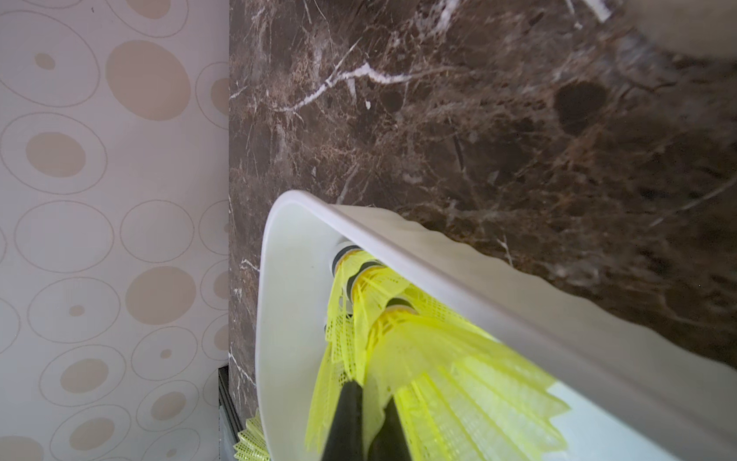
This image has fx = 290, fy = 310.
Comparing how far the point at 579,189 and the point at 475,237 are from the camera, the farther is the point at 475,237.
Between the point at 139,304 and the point at 350,119, the lens is nearest to the point at 350,119.
The depth of the point at 500,34 is 124 millimeters.
Measured from the camera, the closer of the point at 352,119 and the point at 223,459 is the point at 352,119.
Measured in 3D, the distance from the point at 475,237 to the point at 352,119 is 121 millimeters.
